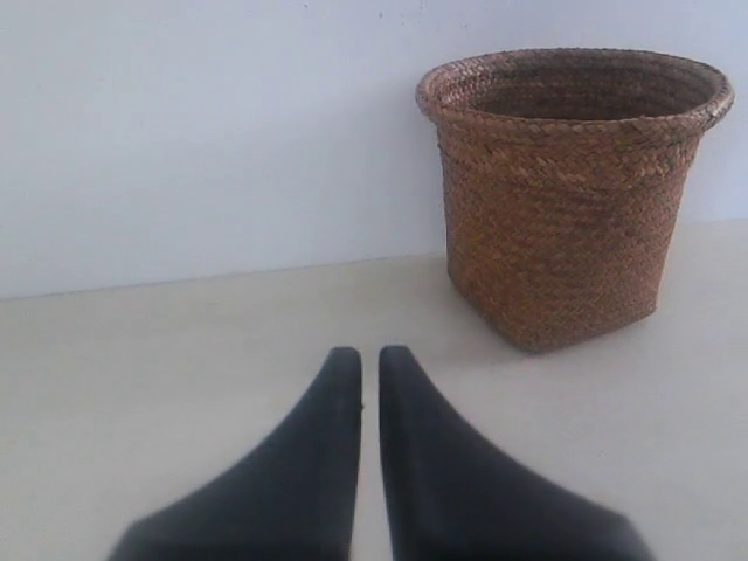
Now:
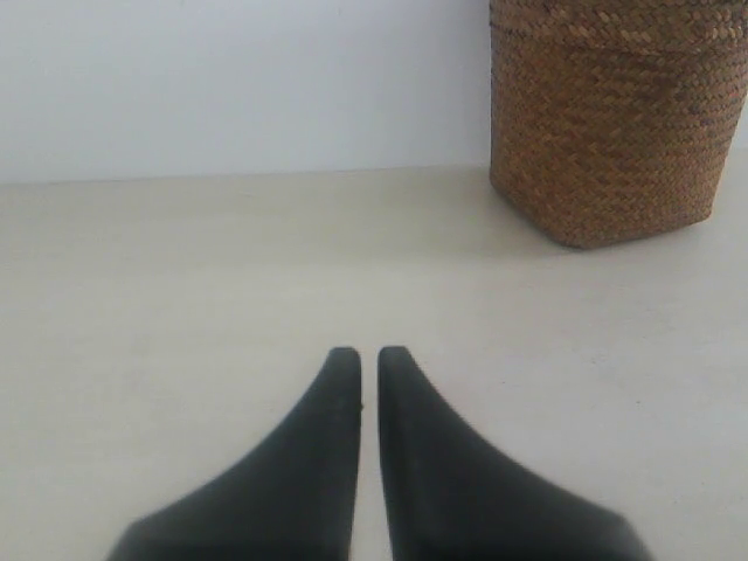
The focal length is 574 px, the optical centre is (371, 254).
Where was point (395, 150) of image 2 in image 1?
[356, 246]
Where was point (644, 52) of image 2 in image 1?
[580, 190]
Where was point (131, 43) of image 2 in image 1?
[88, 166]
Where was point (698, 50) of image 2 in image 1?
[629, 187]
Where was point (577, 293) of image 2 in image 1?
[535, 408]
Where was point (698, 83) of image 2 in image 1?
[632, 211]
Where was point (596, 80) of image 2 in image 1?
[538, 212]
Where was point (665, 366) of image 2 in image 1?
[619, 491]
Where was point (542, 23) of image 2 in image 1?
[486, 161]
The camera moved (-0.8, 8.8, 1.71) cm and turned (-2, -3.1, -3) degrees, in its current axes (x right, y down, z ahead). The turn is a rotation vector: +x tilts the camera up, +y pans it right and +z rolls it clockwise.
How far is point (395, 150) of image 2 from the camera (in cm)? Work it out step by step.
Match in image 1: (356, 246)
Lens distortion: small
Corrected for the turn = (356, 246) rotated by (2, 3.1, 3) degrees = (388, 226)
Shift in y = 226 − 150 = 76 px
Pixels from centre = 226 − 254 = -28 px
Depth = (focal length × move down − pixels from centre × move ahead) ÷ shift = (574 × 8.8 − (-28) × 1.71) ÷ 76 = (5051.2 − (-47.88)) ÷ 76 = 5099.08 ÷ 76 = 67.1 cm
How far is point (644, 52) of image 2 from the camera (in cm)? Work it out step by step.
Match in image 1: (580, 190)
Lens distortion: small
Corrected for the turn = (580, 190) rotated by (2, 3.1, 3) degrees = (621, 180)
Shift in y = 180 − 52 = 128 px
Pixels from centre = 180 − 254 = -74 px
Depth = (focal length × move down − pixels from centre × move ahead) ÷ shift = (574 × 8.8 − (-74) × 1.71) ÷ 128 = (5051.2 − (-126.54)) ÷ 128 = 5177.74 ÷ 128 = 40.5 cm
